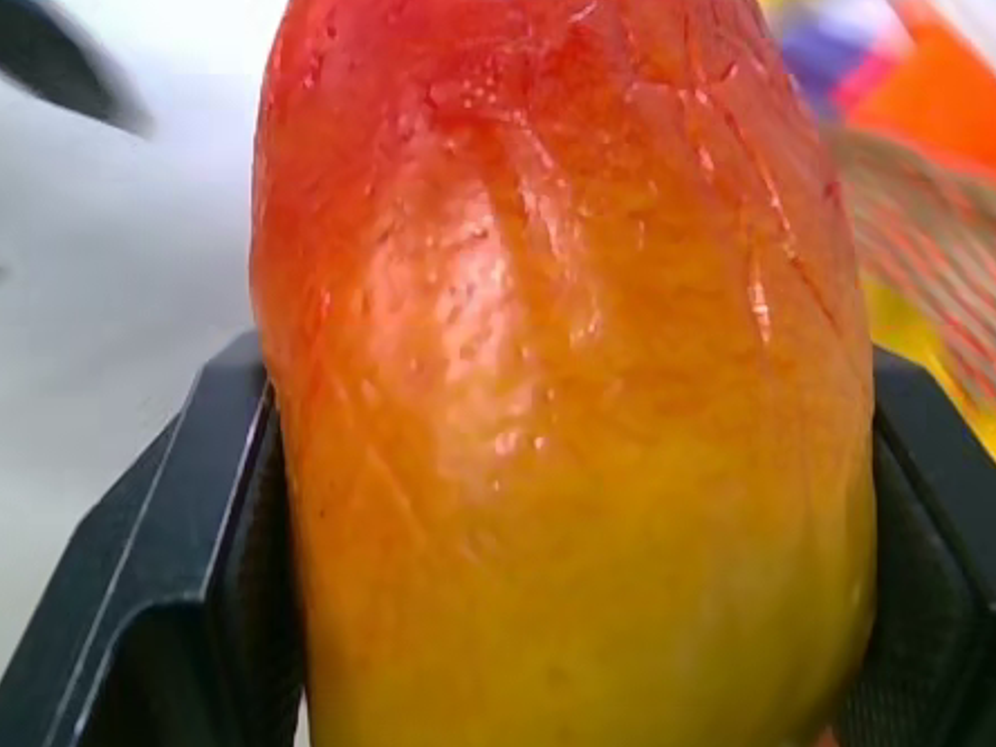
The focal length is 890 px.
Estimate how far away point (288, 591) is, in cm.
6.8
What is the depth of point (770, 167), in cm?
6.4
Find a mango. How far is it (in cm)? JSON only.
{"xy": [561, 357], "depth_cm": 5.7}
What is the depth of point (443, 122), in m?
0.063
